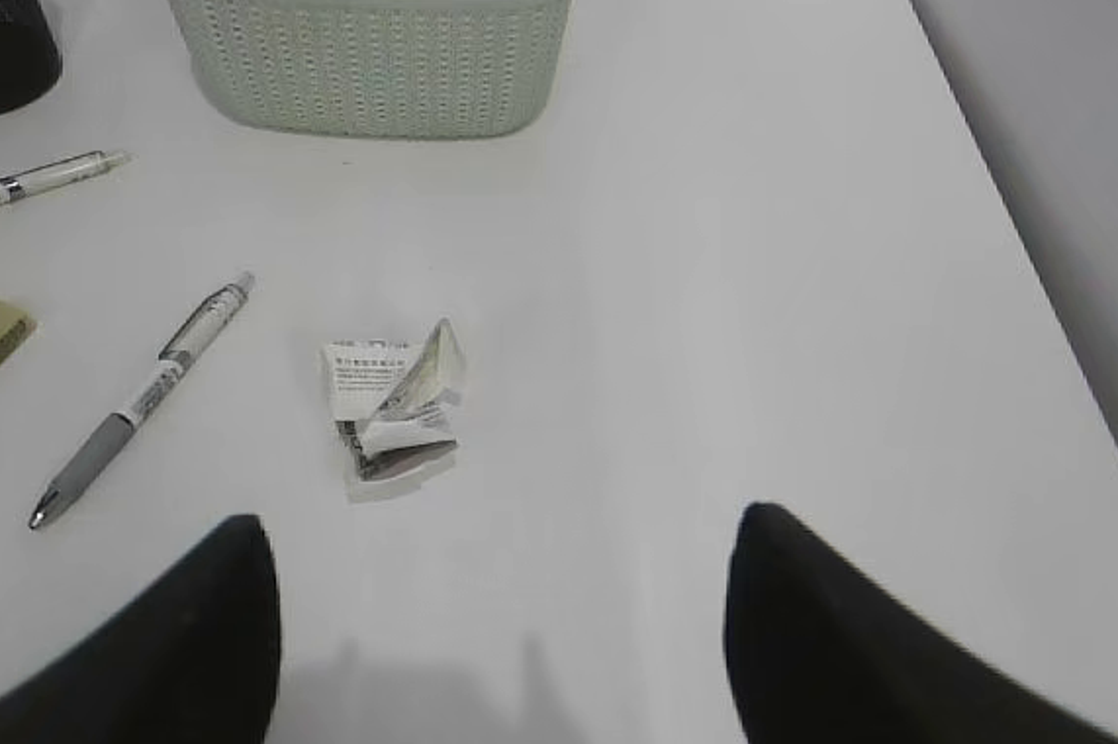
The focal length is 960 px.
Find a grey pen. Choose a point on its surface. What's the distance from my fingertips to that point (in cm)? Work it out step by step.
Where the fingertips would meet: pixel (509, 581), depth: about 12.1 cm
Grey pen: pixel (216, 310), depth: about 43.5 cm
Forward = object depth - fingertip depth = 43.5 - 12.1 = 31.4 cm
Right of the fingertips: about -13.5 cm
Down from the fingertips: about -5.7 cm
Distance = sqrt(forward^2 + right^2 + down^2) = sqrt(31.4^2 + (-13.5)^2 + (-5.7)^2) = 34.7 cm
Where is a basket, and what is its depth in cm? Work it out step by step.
Position in the image: (425, 44)
Opposite edges: (186, 43), (560, 43)
Apparent size = 560 - 186 = 374 px
Real size: about 18.7 cm
Depth = focal length * real size / apparent size = 960 * 18.7 / 374 = 48.0 cm
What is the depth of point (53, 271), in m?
0.455
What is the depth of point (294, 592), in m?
0.361
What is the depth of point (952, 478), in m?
0.403
